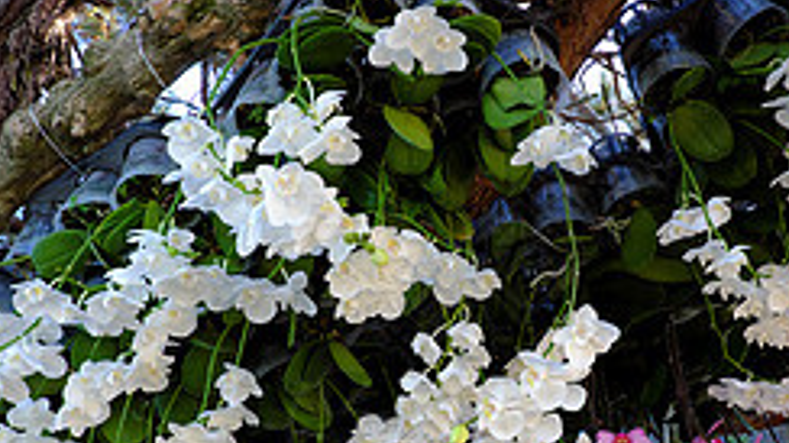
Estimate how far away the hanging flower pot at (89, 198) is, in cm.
108.0
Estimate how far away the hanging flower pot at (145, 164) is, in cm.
103.6
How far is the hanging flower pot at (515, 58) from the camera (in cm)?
94.3
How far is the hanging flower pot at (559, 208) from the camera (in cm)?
111.8
